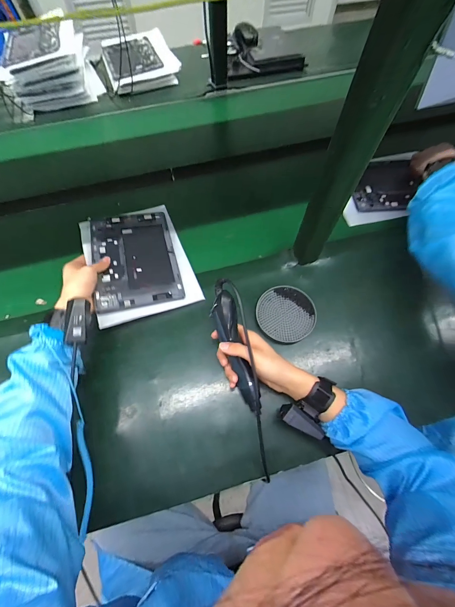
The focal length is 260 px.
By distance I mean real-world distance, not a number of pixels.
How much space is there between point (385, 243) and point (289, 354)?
0.321 m

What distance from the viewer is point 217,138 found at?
0.949 metres

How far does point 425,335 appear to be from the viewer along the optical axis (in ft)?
1.771

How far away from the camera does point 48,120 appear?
2.829ft

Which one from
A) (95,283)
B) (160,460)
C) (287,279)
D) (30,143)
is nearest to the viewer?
(160,460)

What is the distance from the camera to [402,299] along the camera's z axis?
56.6 centimetres

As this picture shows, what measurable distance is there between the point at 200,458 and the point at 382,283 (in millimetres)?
524

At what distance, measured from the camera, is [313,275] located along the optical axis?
58.7 cm

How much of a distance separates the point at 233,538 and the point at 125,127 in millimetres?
1241

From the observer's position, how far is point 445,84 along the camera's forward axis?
0.713m

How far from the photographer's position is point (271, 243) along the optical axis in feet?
1.873

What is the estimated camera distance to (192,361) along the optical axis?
1.628ft

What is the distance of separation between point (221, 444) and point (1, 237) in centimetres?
76.6

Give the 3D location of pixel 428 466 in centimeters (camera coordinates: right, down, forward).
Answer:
(26.7, 21.6, 34.6)

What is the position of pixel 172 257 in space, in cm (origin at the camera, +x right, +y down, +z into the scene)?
(-12.0, -10.0, 57.0)

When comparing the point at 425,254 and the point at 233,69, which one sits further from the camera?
the point at 233,69

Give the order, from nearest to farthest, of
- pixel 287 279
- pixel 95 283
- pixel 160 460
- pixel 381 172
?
pixel 160 460 < pixel 95 283 < pixel 287 279 < pixel 381 172

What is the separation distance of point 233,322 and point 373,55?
1.170ft

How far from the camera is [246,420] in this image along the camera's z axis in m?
0.447

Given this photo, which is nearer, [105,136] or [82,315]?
[82,315]

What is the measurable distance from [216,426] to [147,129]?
3.305 feet

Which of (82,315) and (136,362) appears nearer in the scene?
(82,315)

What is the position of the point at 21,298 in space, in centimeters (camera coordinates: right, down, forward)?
(-43.9, -1.1, 55.5)
